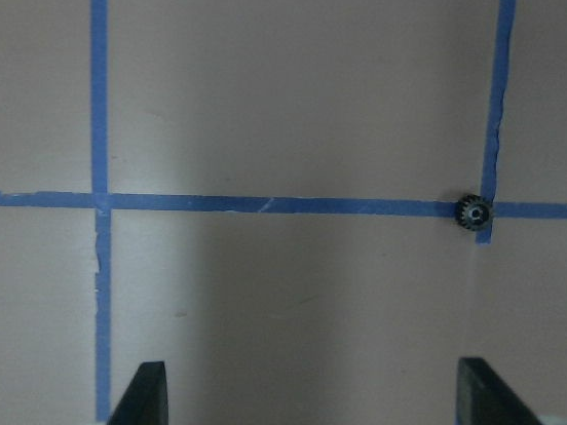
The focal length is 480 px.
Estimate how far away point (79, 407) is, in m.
0.319
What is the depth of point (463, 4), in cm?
28.6
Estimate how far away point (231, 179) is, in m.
0.299
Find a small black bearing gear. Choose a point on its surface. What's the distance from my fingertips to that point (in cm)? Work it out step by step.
Where the fingertips would meet: at (308, 367), depth ≈ 16.0 cm
Small black bearing gear: at (473, 215), depth ≈ 29.8 cm
Ahead = object depth - fingertip depth = 29.8 - 16.0 = 13.8 cm
Right of the fingertips ≈ 11.3 cm
Down from the fingertips ≈ -4.6 cm
Straight-line distance = sqrt(ahead^2 + right^2 + down^2) = sqrt(13.8^2 + 11.3^2 + (-4.6)^2) = 18.4 cm
